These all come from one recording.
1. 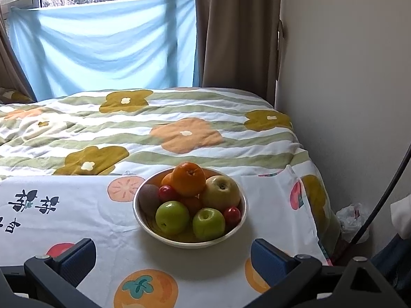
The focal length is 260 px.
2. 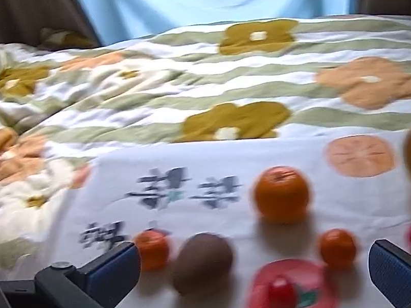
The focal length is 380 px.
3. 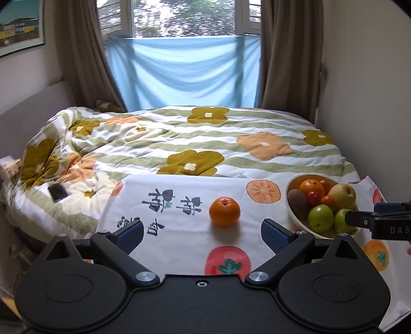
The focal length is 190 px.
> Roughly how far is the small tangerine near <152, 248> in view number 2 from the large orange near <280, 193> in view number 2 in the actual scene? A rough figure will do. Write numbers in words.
thirteen centimetres
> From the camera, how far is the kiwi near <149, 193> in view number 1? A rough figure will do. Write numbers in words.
forty-five centimetres
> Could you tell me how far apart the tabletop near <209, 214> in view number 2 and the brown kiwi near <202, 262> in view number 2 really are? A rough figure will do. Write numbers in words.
nine centimetres
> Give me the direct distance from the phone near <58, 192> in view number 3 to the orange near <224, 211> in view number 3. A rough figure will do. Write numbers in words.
seventy-nine centimetres
